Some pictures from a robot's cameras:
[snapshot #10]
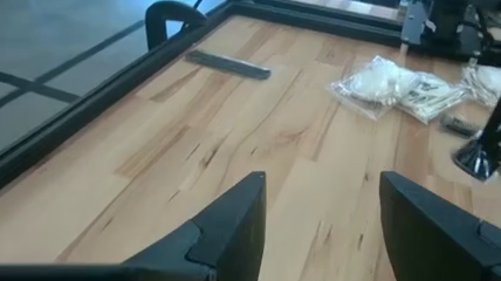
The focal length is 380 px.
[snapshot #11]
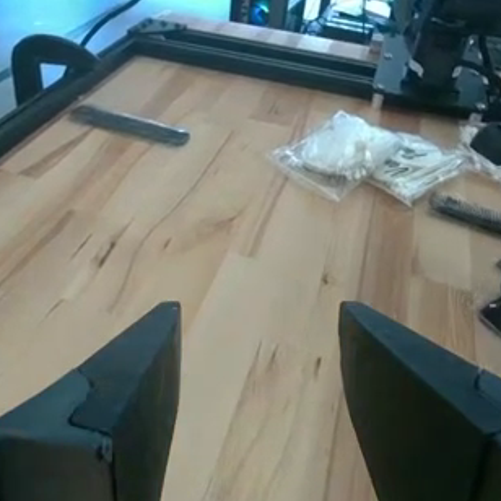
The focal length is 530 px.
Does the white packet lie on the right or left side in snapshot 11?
Right

